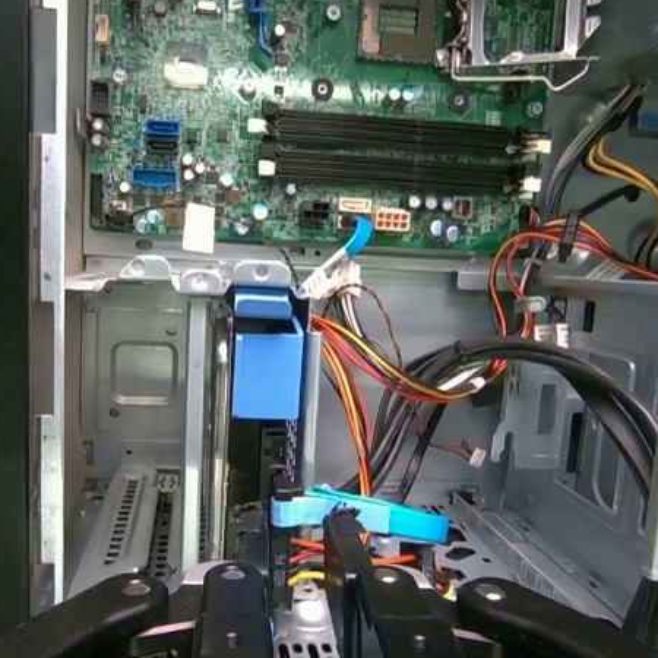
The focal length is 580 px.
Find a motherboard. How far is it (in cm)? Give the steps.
Position in the image: (277, 98)
Opposite edges: (88, 101), (543, 111)
Size in the image = sqrt((543 - 88)^2 + (111 - 101)^2) = 455 px
Actual size: about 25.0 cm
Distance = focal length * actual size / size in the image = 580 * 25.0 / 455 = 31.9 cm
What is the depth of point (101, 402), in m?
0.335
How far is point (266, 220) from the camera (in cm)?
31.6
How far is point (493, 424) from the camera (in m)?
0.360
